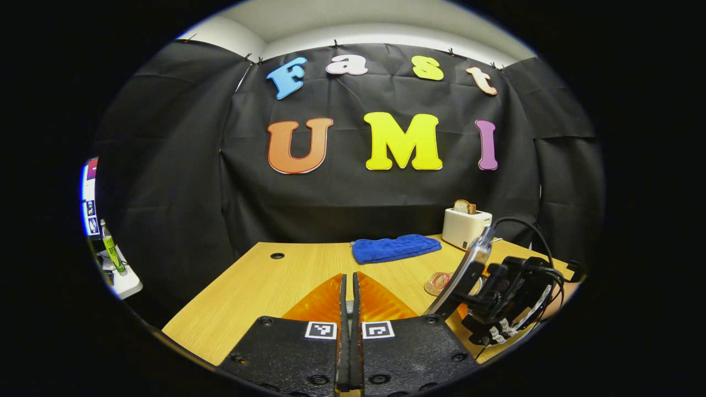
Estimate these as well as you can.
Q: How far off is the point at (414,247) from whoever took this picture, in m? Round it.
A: The camera is separated from the point at (414,247) by 0.57 meters.
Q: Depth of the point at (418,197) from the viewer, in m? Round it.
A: From the viewpoint of this photo, the point at (418,197) is 0.70 meters away.
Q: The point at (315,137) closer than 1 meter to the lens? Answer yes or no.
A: Yes.
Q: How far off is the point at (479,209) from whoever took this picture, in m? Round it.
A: Measured from the camera, the point at (479,209) is 0.69 meters away.
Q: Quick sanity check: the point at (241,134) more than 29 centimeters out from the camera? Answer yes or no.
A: Yes.
